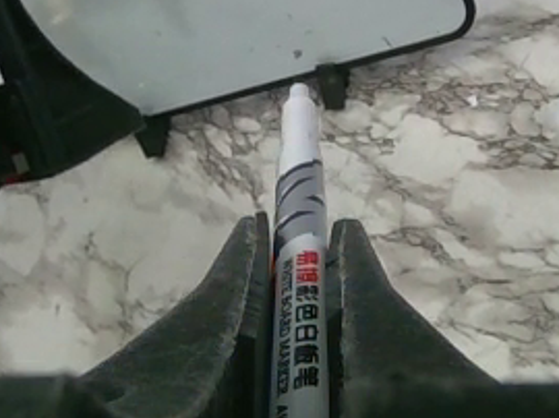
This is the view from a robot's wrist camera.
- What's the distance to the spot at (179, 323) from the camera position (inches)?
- 4.0 inches
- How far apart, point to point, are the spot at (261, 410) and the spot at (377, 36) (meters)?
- 0.410 meters
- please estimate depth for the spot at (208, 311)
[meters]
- 0.104 meters
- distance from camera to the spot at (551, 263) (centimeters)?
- 40.3 centimeters
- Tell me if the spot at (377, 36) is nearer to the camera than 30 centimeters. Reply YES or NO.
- NO
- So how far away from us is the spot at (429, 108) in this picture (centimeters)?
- 48.6 centimeters
